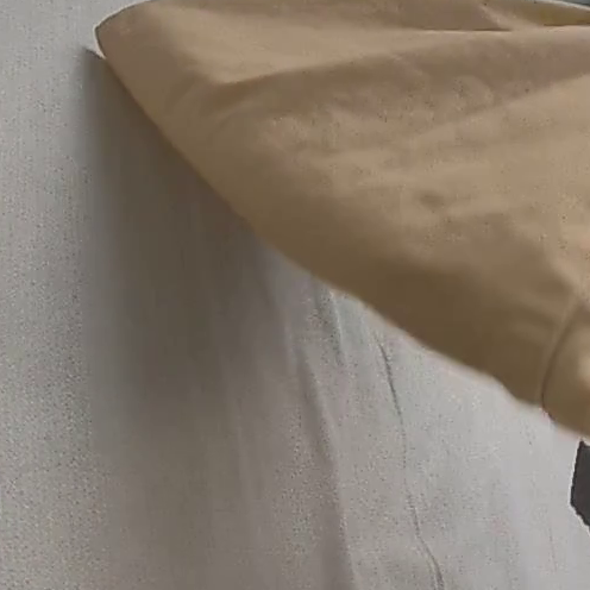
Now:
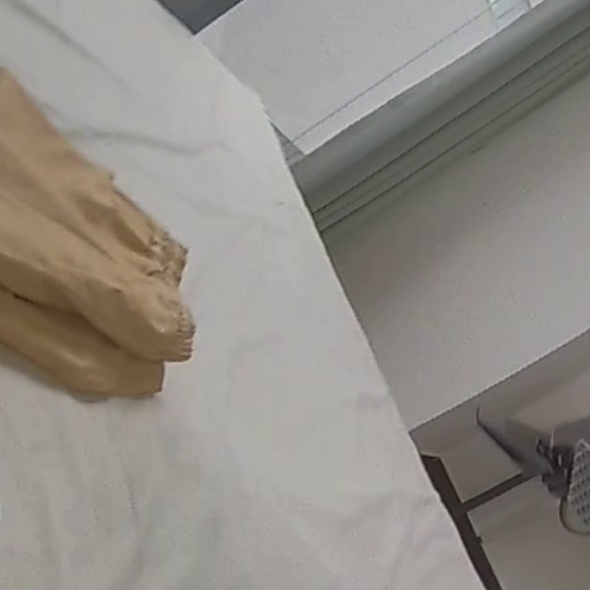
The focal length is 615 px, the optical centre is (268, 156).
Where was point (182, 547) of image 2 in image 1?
[432, 445]
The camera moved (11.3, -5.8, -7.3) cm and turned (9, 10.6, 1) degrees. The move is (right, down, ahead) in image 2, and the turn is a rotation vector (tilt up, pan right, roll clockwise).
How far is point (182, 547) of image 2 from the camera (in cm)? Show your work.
Same point in image 1: (432, 445)
Lens distortion: too large to triangulate
Depth ≈ 43.4 cm
